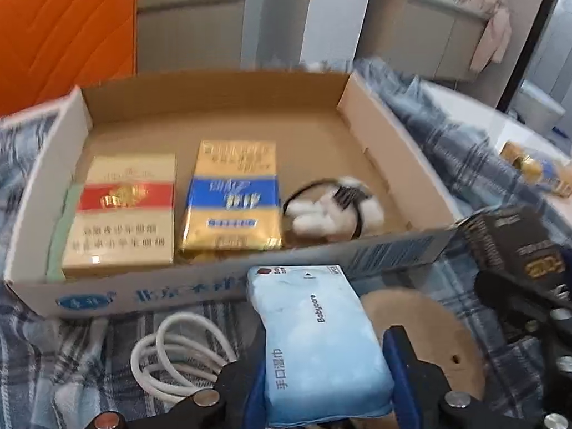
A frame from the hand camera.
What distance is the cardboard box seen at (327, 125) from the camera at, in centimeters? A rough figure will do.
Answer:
Roughly 28 cm.
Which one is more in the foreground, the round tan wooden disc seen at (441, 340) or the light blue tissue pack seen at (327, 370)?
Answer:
Closer: the light blue tissue pack
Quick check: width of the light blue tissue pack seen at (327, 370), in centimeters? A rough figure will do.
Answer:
Roughly 4 cm.
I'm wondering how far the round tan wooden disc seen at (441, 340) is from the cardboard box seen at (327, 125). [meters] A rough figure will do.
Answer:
~0.20 m
